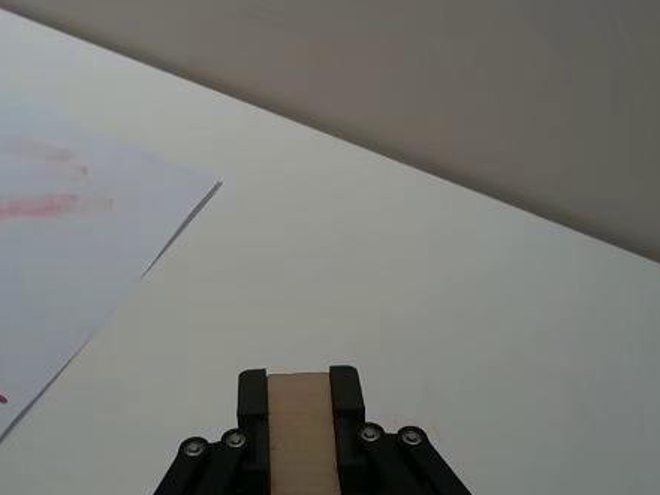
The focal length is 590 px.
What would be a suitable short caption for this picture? Gripper holding wood near marked paper
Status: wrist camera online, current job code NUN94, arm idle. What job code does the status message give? NUN94
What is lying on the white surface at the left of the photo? A sheet of paper with red smears
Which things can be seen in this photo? A black gripper holding a light wooden piece, a white surface, a sheet of paper with red marks, and a plain greyish area beyond the edge.
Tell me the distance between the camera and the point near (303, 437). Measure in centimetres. 15.1 centimeters
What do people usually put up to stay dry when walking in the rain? An umbrella
